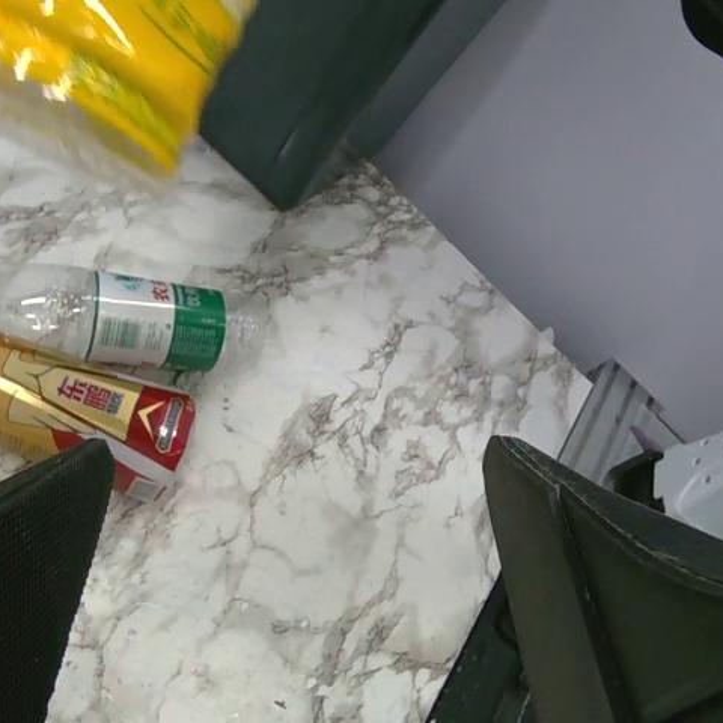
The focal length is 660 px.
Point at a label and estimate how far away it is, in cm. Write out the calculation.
Location: (160, 320)
Edge pixels: (97, 316), (224, 333)
Apparent span = √((224 − 97)² + (333 − 316)²) = 128 px
True span ≈ 8.7 cm
Depth = focal length × true span ÷ apparent span = 660 × 8.7 ÷ 128 = 44.9 cm
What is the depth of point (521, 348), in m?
0.739
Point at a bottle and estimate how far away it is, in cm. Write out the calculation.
Location: (27, 399)
Edge pixels: (16, 452), (50, 349)
Apparent span = √((50 − 16)² + (452 − 349)²) = 108 px
True span ≈ 6.4 cm
Depth = focal length × true span ÷ apparent span = 660 × 6.4 ÷ 108 = 39.1 cm
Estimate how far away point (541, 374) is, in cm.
73.2
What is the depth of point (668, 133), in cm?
64.2
